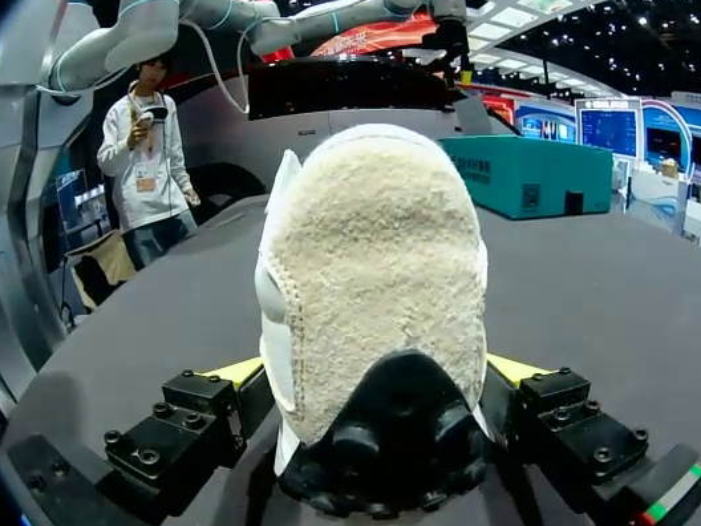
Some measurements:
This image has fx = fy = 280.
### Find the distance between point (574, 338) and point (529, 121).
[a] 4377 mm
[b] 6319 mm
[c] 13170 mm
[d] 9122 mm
b

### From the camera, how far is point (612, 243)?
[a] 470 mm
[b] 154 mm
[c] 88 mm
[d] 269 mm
d

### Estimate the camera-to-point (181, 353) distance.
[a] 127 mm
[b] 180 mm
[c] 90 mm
b

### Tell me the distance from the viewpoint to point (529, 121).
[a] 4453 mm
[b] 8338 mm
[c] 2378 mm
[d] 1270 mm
a

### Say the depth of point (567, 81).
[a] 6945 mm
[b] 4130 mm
b

